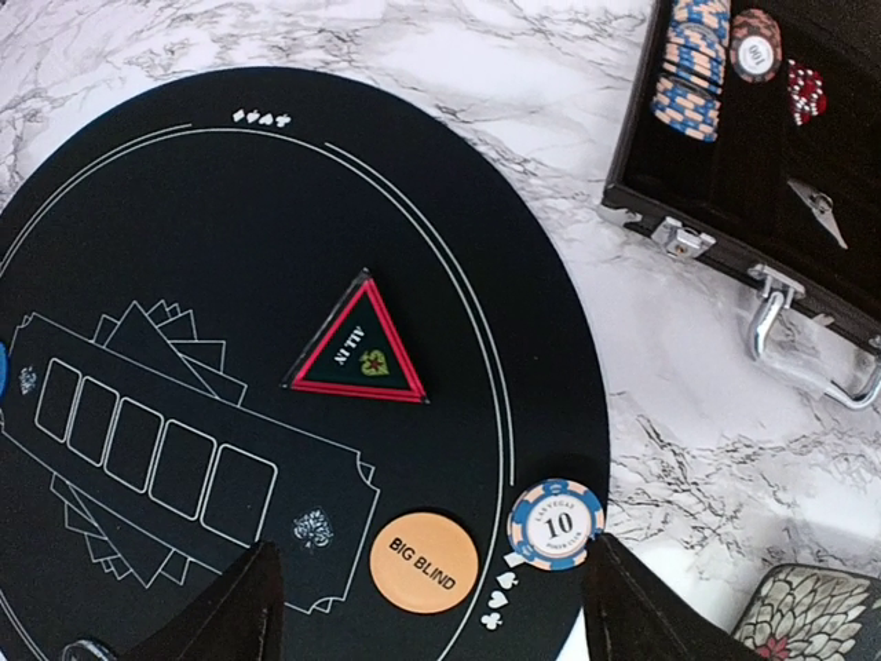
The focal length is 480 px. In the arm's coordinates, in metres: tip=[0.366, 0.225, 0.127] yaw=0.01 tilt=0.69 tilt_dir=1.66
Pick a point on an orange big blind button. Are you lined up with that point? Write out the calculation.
Orange big blind button: pixel (423, 557)
Going straight down, the gripper lands at: (448, 499)
Error right in the image ≈ -0.012 m
Error up in the image ≈ -0.026 m
Image right, in the arm's axes = (cos(yaw), sin(yaw)) = (cos(0.01), sin(0.01)) = (1.000, 0.010)
Image up, in the arm's axes = (-sin(yaw), cos(yaw)) = (-0.010, 1.000)
Move = error right * image right + error up * image up = -0.012 * (1.000, 0.010) + (-0.026) * (-0.010, 1.000) = (-0.012, -0.026) m
New position = tip + move = (0.366, 0.225) + (-0.012, -0.026) = (0.354, 0.199) m
Distance to move = sqrt((-0.012)^2 + (-0.026)^2) = 0.029 m
Lined up (within 0.02 m)? 0.029 >= 0.02, so no
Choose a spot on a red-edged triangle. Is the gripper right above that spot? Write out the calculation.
Red-edged triangle: pixel (355, 357)
Going straight down, the gripper lands at: (448, 499)
Error right in the image ≈ -0.041 m
Error up in the image ≈ 0.065 m
Image right, in the arm's axes = (cos(yaw), sin(yaw)) = (cos(0.01), sin(0.01)) = (1.000, 0.010)
Image up, in the arm's axes = (-sin(yaw), cos(yaw)) = (-0.010, 1.000)
Move = error right * image right + error up * image up = -0.041 * (1.000, 0.010) + 0.065 * (-0.010, 1.000) = (-0.042, 0.065) m
New position = tip + move = (0.366, 0.225) + (-0.042, 0.065) = (0.324, 0.290) m
Distance to move = sqrt((-0.042)^2 + 0.065^2) = 0.077 m
Lined up (within 0.02 m)? 0.077 >= 0.02, so no
